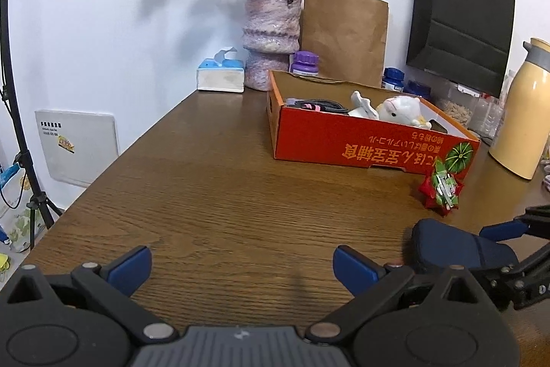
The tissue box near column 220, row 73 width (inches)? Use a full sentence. The real width of the tissue box near column 220, row 73 is roughly 4.0in.
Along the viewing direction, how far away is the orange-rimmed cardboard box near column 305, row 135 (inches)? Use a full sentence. The estimated depth of the orange-rimmed cardboard box near column 305, row 135 from the camera is 13.2in.
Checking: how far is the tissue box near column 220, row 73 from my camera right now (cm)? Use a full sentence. Relative to the camera, the tissue box near column 220, row 73 sits at a depth of 58.2cm.
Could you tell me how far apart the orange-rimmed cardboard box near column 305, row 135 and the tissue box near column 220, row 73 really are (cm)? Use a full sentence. As the crow flies, the orange-rimmed cardboard box near column 305, row 135 to the tissue box near column 220, row 73 is 32.5cm.
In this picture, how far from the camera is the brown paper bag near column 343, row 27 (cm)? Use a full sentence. From the viewpoint of this photo, the brown paper bag near column 343, row 27 is 55.6cm away.
